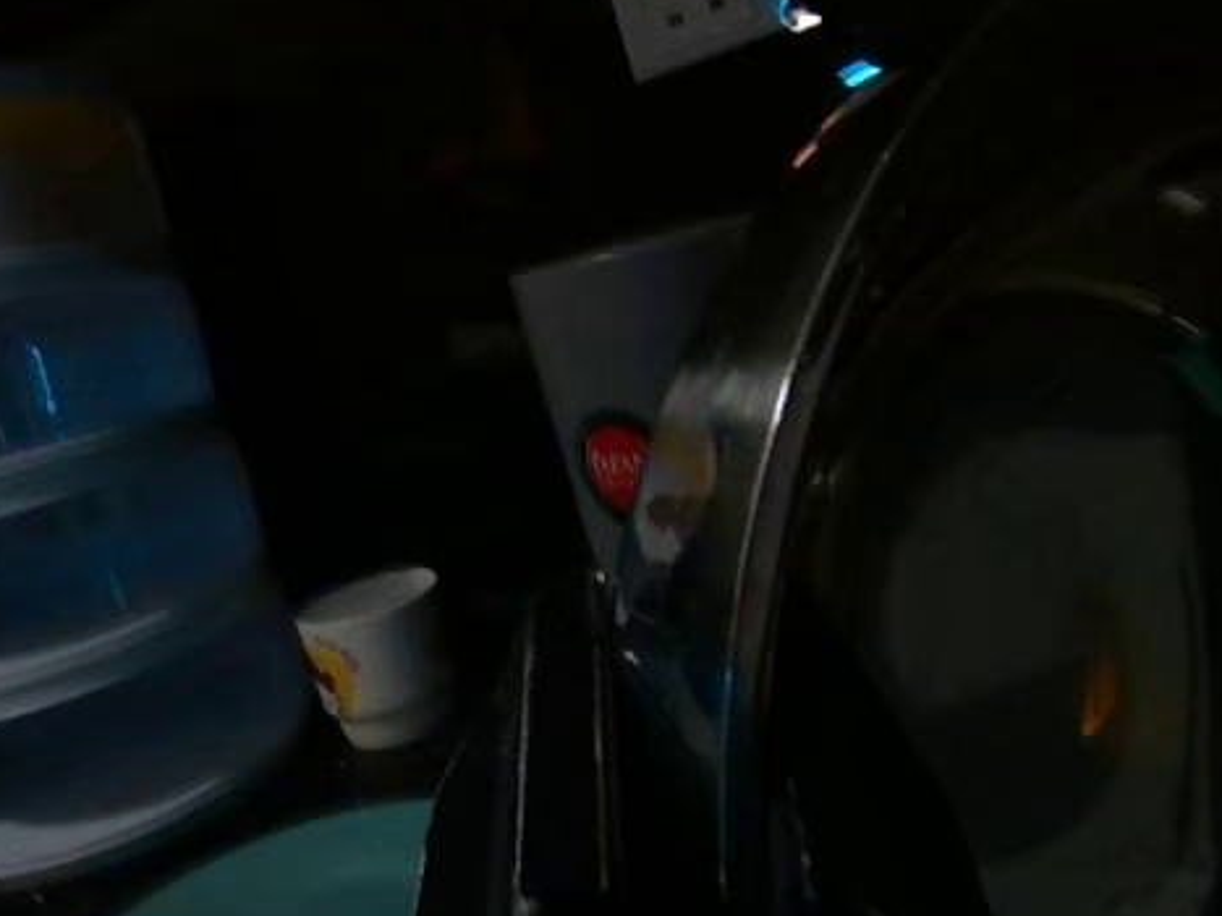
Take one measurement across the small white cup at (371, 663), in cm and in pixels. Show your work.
Physical span ~ 7.4 cm
Endpoints: (315, 677), (437, 647)
Span in pixels = sqrt((437 - 315)**2 + (677 - 647)**2) = 126 px
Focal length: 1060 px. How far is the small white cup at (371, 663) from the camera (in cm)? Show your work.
Distance = focal length * physical span / span in pixels = 1060 * 7.4 / 126 = 62.3 cm
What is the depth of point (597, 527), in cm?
44.9
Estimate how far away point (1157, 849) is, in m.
0.157
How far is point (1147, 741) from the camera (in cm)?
15.8
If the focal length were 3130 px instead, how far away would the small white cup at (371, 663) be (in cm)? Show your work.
Distance = focal length * physical span / span in pixels = 3130 * 7.4 / 126 = 183.8 cm
